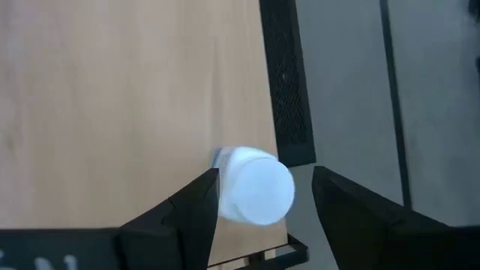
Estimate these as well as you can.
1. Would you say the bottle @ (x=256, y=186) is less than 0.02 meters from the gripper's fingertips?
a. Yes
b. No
b
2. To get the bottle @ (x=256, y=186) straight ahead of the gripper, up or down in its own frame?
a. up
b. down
b
